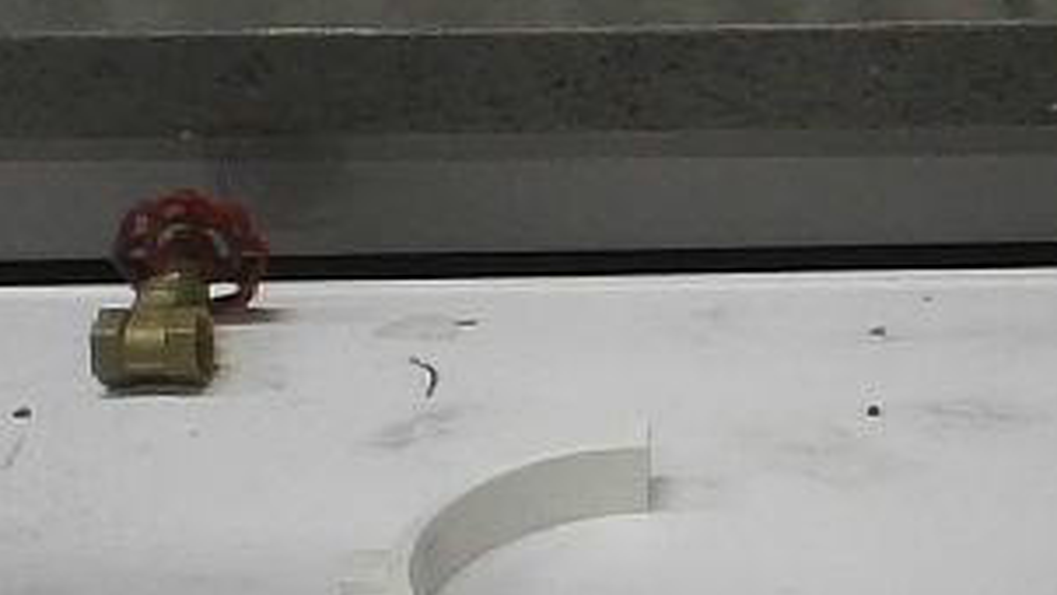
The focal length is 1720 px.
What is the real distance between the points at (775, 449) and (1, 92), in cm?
32.5
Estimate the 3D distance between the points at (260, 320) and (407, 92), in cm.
9.8
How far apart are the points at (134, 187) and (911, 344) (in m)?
0.302
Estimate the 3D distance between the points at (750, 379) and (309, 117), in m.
0.194
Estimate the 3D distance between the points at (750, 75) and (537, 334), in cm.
12.1
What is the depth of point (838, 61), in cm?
62.1
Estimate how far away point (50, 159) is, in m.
0.650
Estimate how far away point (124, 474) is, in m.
0.517
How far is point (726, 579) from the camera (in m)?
0.460
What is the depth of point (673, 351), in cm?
59.7
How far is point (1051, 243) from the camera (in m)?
0.665
